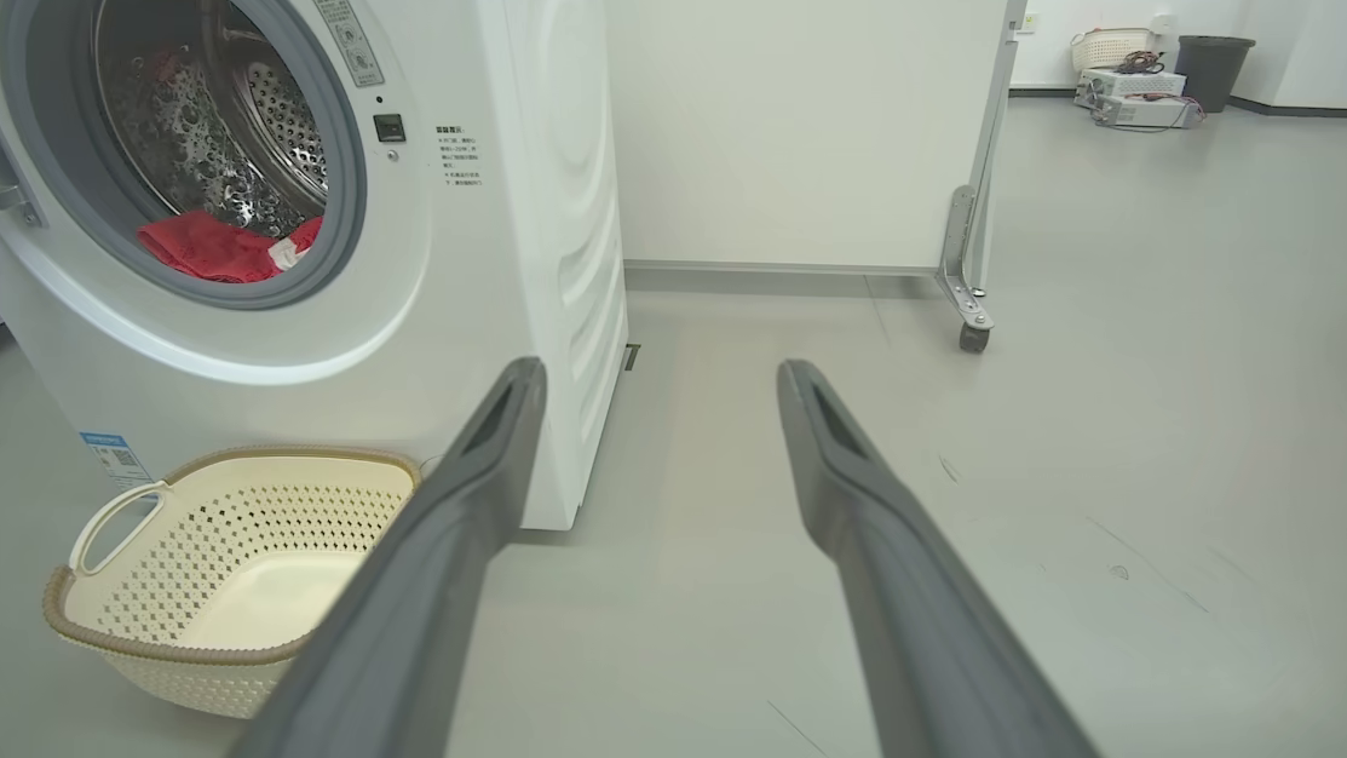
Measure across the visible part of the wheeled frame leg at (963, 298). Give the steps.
Physical size ~ 25.6 cm
Opposite edges: (952, 201), (970, 351)
Apparent size = sqrt((970 - 952)**2 + (351 - 201)**2) = 151 px
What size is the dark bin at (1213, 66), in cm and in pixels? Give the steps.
Physical size ~ 25.9 cm
Opposite edges: (1208, 112), (1217, 36)
Apparent size = sqrt((1217 - 1208)**2 + (112 - 36)**2) = 77 px
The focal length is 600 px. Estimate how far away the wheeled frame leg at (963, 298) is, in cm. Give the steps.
Distance = focal length * physical size / apparent size = 600 * 25.6 / 151 = 101.7 cm
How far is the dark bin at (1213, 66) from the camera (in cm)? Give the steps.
Distance = focal length * physical size / apparent size = 600 * 25.9 / 77 = 201.8 cm
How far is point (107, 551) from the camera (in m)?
0.735
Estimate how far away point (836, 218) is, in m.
1.029
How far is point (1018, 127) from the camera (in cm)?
212.9
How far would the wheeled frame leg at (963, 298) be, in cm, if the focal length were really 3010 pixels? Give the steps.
Distance = focal length * physical size / apparent size = 3010 * 25.6 / 151 = 510.3 cm
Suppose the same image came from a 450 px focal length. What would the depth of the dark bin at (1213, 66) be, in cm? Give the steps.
Distance = focal length * physical size / apparent size = 450 * 25.9 / 77 = 151.4 cm
